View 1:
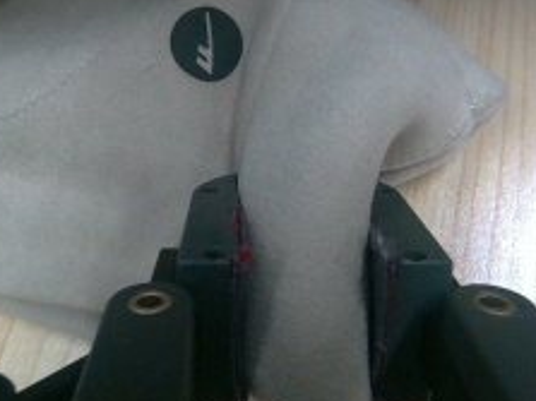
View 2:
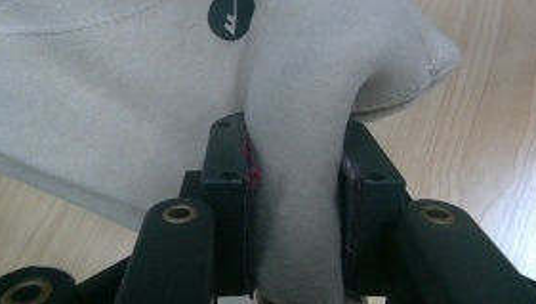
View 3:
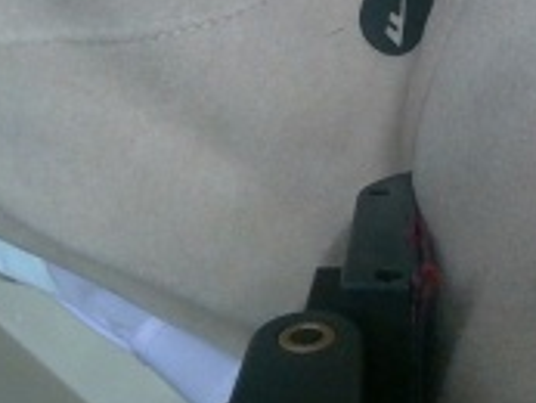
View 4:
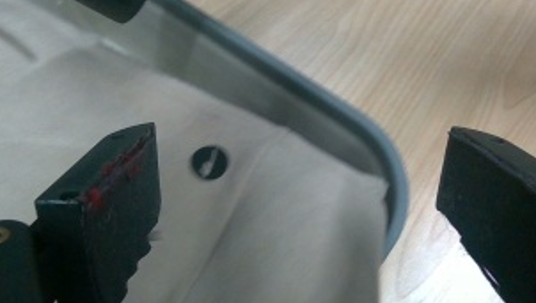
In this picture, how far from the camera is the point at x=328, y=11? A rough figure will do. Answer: around 0.29 m
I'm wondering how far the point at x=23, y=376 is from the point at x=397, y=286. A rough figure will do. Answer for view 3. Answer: around 0.19 m
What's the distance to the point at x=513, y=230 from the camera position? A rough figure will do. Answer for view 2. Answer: around 0.19 m
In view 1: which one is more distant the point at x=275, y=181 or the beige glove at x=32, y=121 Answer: the beige glove at x=32, y=121
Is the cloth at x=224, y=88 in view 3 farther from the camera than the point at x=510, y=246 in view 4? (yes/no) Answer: yes
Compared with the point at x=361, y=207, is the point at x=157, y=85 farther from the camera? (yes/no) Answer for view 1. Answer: yes
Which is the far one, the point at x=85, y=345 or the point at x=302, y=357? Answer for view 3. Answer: the point at x=85, y=345
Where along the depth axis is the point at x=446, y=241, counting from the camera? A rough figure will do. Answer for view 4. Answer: around 0.22 m
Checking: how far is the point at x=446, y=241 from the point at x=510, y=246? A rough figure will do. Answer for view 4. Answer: around 0.16 m
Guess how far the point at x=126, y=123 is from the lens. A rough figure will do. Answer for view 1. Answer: around 0.11 m
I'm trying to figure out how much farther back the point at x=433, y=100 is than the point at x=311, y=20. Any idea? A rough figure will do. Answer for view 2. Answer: around 0.12 m
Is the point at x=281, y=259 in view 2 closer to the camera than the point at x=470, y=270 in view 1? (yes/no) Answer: yes
